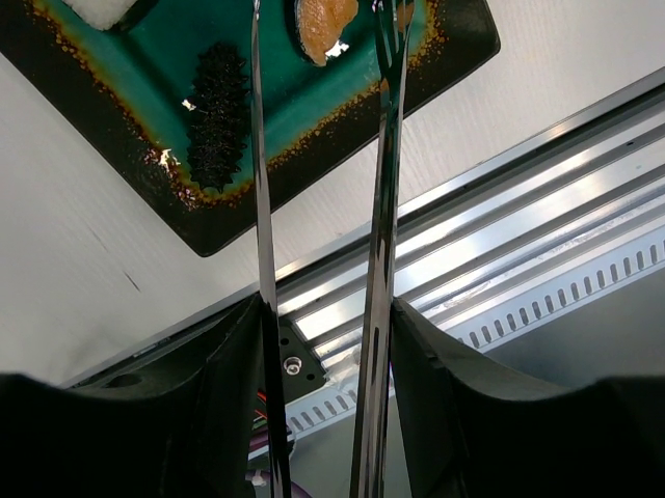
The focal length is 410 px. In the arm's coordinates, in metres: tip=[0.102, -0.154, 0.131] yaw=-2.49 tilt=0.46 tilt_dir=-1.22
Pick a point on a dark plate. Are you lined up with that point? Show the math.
Dark plate: at (118, 83)
Going straight down, the gripper lands at: (303, 203)
Gap right in the picture ≈ -0.094 m
Gap up in the picture ≈ 0.073 m
Picture right, in the arm's axes = (cos(yaw), sin(yaw)) = (cos(-2.49), sin(-2.49)) = (-0.795, -0.606)
Picture up, in the arm's axes = (-sin(yaw), cos(yaw)) = (0.606, -0.795)
Move = gap right × picture right + gap up × picture up = -0.094 × (-0.795, -0.606) + 0.073 × (0.606, -0.795) = (0.119, -0.001) m
Target = tip + move = (0.102, -0.154) + (0.119, -0.001) = (0.221, -0.155) m
Distance to move = √(0.119² + (-0.001)²) = 0.119 m
Lined up (within 0.02 m)? 0.119 ≥ 0.02, so no
